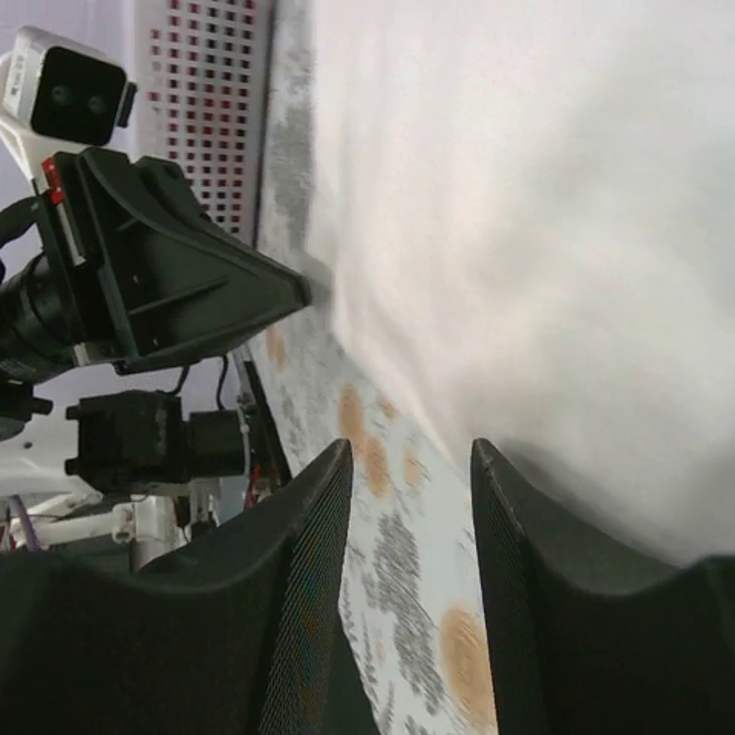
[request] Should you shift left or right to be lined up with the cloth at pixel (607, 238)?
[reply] Right.
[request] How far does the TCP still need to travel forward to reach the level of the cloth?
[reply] Roughly 15 millimetres.
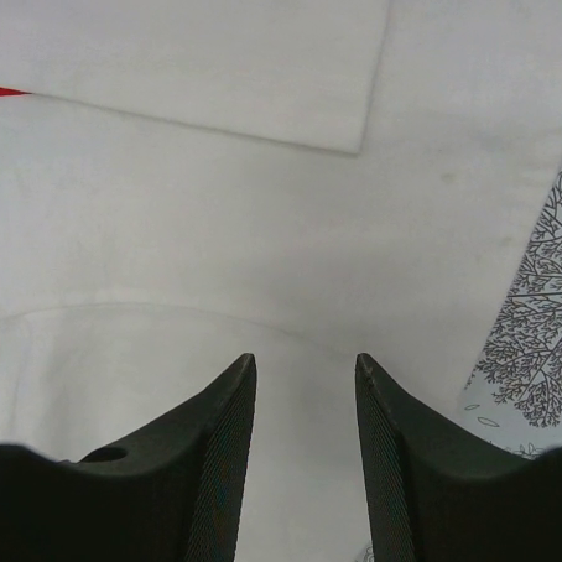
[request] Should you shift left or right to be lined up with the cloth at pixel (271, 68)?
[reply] Left.
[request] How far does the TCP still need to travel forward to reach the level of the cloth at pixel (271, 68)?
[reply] Roughly 89 millimetres.
